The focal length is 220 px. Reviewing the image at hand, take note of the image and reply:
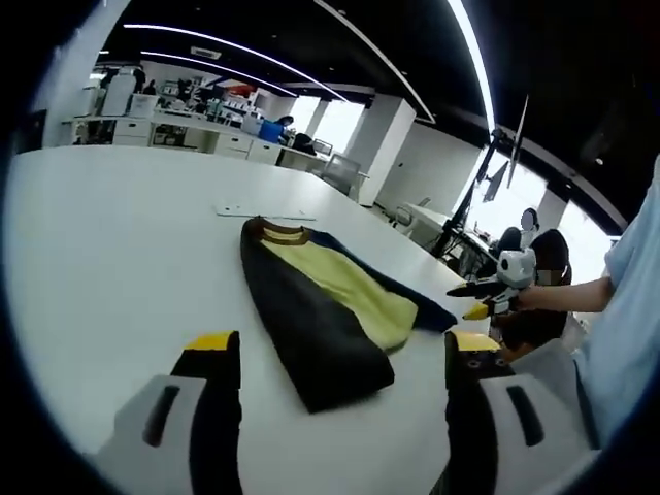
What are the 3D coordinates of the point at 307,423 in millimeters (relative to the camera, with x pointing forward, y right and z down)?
(147, -30, 168)

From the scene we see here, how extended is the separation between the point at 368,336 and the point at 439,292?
0.36 metres

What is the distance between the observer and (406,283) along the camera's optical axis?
0.51 m

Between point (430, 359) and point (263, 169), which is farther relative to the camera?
point (263, 169)

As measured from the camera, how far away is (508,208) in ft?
11.47

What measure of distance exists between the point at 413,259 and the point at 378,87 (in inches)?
185.20

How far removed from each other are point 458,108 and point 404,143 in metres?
1.85

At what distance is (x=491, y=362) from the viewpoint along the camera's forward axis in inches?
2.64

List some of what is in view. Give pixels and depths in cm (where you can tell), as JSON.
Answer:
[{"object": "light blue sleeve", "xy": [622, 256]}, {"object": "thin white strip", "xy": [263, 211]}, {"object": "garment", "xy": [319, 309], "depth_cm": 25.4}, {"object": "seated person", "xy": [541, 258]}, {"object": "white table", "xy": [103, 237]}]

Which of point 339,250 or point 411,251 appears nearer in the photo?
point 339,250

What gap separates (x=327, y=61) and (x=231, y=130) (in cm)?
284.4

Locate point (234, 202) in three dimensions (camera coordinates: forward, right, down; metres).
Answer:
(0.485, -0.260, -0.096)

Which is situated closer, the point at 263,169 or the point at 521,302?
the point at 521,302

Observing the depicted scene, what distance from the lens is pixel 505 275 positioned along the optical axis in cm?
33.5

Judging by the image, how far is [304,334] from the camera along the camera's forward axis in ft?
0.70

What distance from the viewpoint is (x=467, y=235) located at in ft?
2.84

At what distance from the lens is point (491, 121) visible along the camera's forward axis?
233.7cm

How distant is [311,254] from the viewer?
0.43 metres
